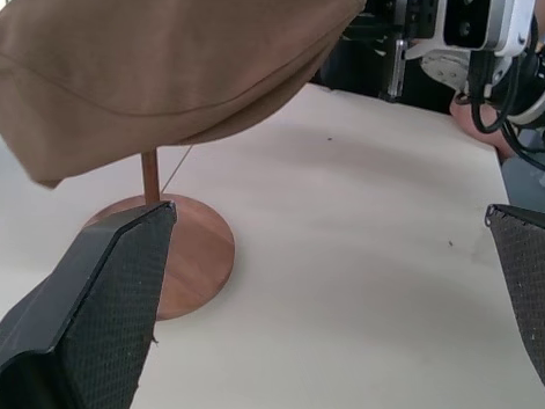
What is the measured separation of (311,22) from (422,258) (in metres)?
0.30

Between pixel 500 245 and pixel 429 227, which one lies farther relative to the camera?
pixel 429 227

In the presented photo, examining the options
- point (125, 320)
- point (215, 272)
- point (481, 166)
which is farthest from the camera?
point (481, 166)

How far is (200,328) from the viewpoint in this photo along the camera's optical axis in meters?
0.37

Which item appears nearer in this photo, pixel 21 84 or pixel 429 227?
pixel 21 84

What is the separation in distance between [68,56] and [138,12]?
42 millimetres

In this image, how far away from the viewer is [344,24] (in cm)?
23.7

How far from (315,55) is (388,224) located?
0.935 feet

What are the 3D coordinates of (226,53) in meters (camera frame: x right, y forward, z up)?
(-0.024, 0.235, 0.078)

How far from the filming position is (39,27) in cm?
22.9

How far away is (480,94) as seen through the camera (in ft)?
1.07

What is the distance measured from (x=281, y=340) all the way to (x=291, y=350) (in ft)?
0.04

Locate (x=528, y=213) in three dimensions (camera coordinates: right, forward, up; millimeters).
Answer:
(52, 91, -2)

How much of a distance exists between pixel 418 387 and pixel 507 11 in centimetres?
27.6

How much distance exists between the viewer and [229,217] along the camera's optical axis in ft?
1.53

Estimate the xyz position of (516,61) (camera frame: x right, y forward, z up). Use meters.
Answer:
(0.191, 0.342, 0.111)

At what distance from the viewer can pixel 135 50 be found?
0.23m

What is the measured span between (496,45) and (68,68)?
9.99 inches

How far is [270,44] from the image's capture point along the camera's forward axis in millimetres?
236

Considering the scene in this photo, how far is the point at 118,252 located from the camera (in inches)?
2.99

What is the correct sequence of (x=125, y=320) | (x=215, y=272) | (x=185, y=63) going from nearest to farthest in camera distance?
1. (x=125, y=320)
2. (x=185, y=63)
3. (x=215, y=272)

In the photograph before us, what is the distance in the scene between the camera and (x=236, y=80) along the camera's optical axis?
23.6 cm

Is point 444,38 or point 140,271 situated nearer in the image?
point 140,271
